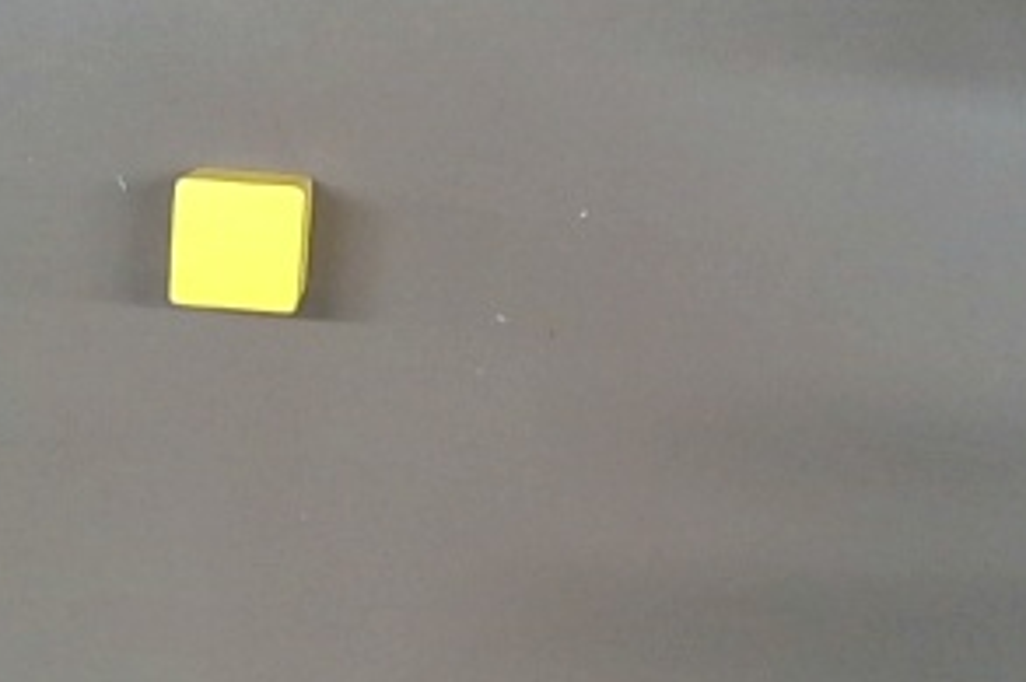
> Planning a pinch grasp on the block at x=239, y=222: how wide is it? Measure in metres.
0.051 m
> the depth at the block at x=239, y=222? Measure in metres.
0.516 m
